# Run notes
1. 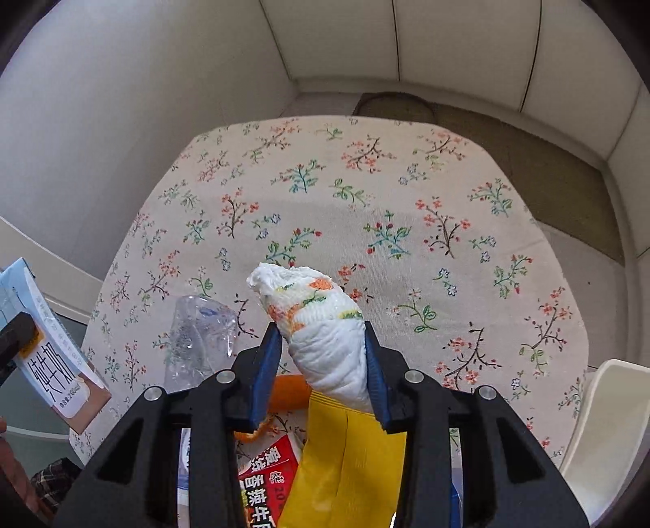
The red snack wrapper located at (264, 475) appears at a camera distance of 11.7 cm.
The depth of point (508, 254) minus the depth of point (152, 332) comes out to -4.8 cm.
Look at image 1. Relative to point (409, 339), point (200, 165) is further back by 14.1 cm.
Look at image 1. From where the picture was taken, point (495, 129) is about 55.9 cm away.
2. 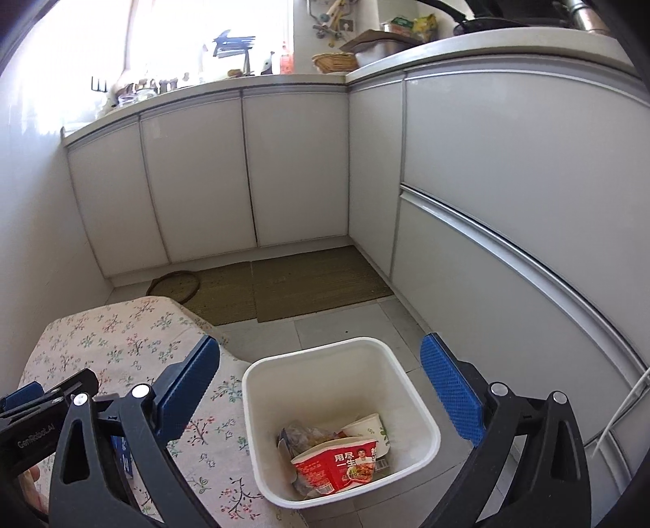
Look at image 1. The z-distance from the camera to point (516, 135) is 53.8 cm.
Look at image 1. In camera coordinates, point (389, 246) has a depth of 20.4 cm.
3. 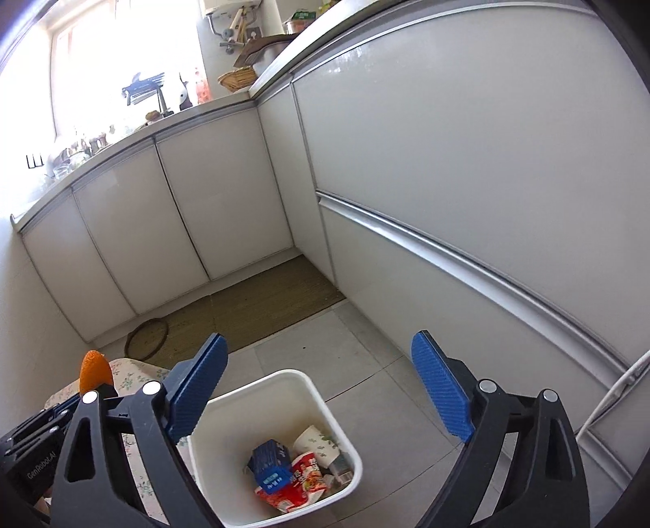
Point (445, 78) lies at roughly 18.6 cm from the camera.
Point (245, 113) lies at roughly 78.5 cm from the camera.
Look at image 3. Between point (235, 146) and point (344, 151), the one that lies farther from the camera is point (235, 146).
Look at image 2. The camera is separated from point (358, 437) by 37.0 cm.
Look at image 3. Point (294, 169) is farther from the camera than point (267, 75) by 19.6 cm.
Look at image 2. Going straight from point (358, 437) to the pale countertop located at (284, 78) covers 106.2 cm.
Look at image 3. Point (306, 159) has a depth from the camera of 60.9 cm.
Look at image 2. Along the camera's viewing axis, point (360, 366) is 39.4 cm out.
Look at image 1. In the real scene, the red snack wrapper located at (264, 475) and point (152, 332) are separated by 19.9 cm, point to point.
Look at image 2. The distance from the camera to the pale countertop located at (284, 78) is 70.8 cm.
